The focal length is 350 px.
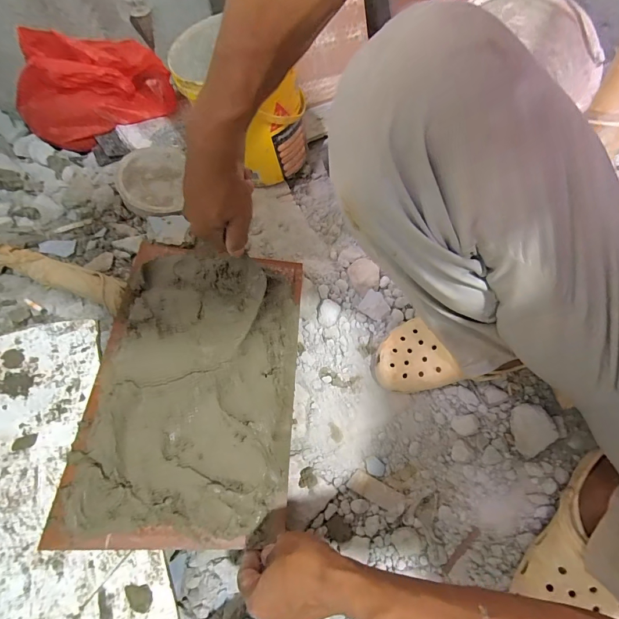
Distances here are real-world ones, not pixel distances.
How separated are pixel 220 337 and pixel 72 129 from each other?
0.573 metres

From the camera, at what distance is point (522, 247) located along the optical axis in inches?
8.24

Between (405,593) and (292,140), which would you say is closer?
(405,593)

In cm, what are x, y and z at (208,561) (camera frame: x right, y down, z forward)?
(-11.9, 30.6, 41.3)

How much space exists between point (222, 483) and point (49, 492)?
7.44 inches

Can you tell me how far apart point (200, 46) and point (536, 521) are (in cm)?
88.9

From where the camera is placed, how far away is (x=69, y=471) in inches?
15.69

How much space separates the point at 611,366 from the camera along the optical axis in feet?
0.932

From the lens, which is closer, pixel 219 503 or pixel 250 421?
pixel 219 503

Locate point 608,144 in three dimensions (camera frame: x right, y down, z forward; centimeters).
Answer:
(45.5, -24.8, 50.7)

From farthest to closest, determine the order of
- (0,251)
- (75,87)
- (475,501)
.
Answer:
(75,87), (0,251), (475,501)

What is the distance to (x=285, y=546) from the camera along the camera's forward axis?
1.049ft

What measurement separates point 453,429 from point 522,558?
0.175m

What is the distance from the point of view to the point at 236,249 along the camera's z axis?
44.7 cm

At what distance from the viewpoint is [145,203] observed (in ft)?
2.098

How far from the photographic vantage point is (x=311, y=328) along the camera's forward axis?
55.2cm

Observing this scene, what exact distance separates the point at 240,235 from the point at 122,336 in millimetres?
219

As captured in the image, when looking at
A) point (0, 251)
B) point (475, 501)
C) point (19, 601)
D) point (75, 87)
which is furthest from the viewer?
point (75, 87)

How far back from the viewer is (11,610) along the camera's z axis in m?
0.352

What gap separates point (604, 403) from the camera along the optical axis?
1.001ft

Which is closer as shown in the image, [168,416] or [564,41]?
[168,416]

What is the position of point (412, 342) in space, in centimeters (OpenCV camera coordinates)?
(15.6, 5.2, 50.4)

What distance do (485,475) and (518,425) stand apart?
0.281ft
